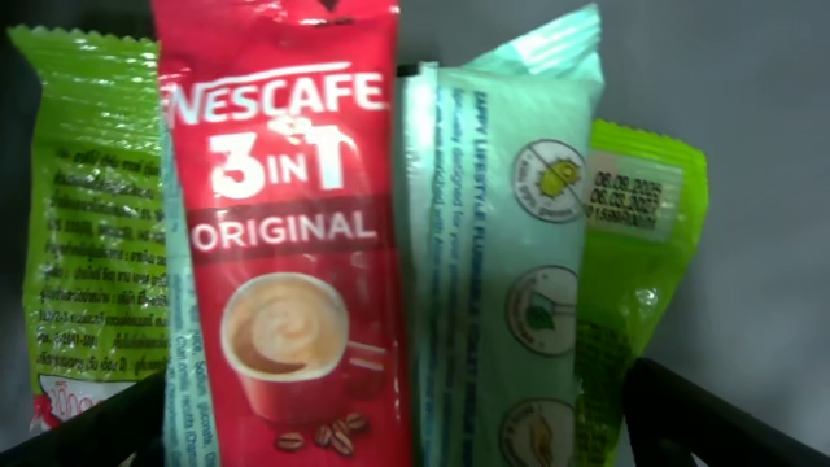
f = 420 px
1. Horizontal and vertical move so the jaws point at the bright green packet at (96,263)?
1) 66mm to the left and 28mm up 2) 66mm to the right and 28mm up 3) 66mm to the right and 28mm down 4) 66mm to the left and 28mm down
1
2. How far across, left or right, is the red packet at (278,65) from the jaws? (Unit: mm) Roughly is fine.
18mm to the left
3. What depth does the camera see the bright green packet at (96,263) at?
1) 87mm 2) 31mm 3) 146mm 4) 52mm
1
4. How far up or down in the gripper frame must the TCP shift to be aligned with the red packet at (278,65)?
1) 68mm up 2) 68mm down
1
